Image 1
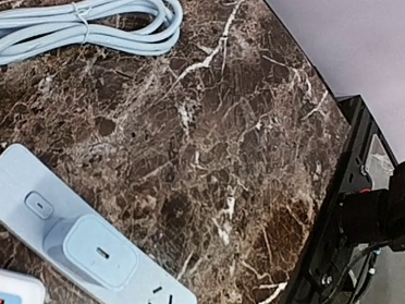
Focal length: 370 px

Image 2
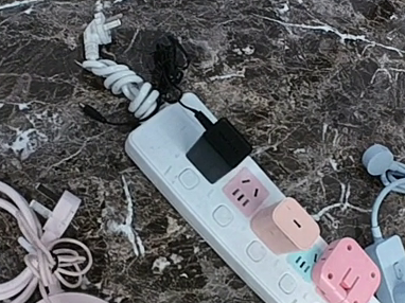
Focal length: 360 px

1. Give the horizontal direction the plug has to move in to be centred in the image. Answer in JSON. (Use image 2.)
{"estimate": "left"}
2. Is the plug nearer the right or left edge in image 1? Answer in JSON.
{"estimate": "left"}
